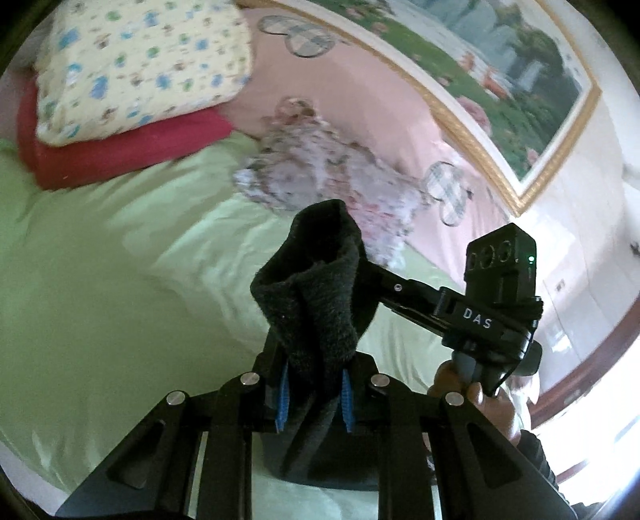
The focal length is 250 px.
Looking at this photo, what's the depth of the point at (192, 136)? No need to be exact.
roughly 41 cm

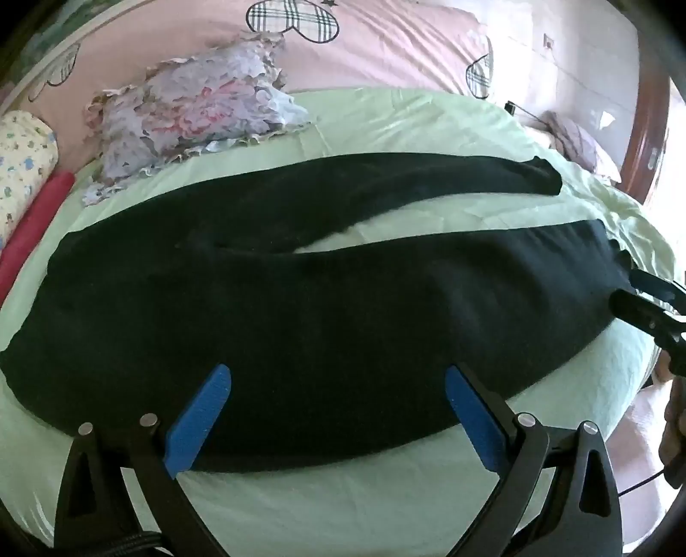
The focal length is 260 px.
Looking at this photo, what's the depth of the point at (310, 422)? No need to be exact.
roughly 12 cm

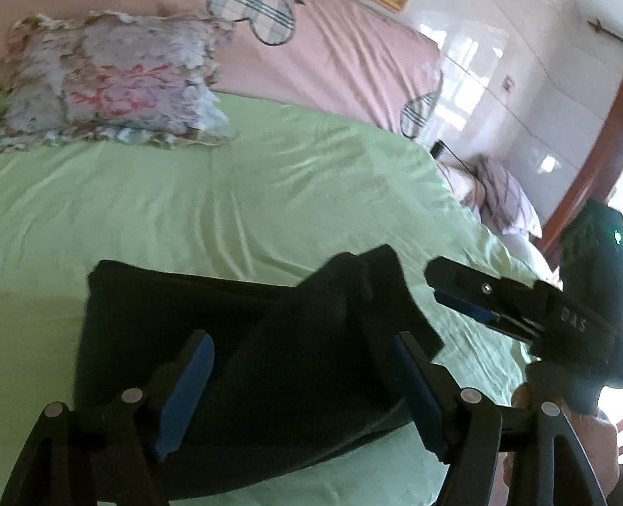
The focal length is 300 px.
Looking at this photo, what's the depth of the point at (429, 480)? No need to be exact.
roughly 19 cm

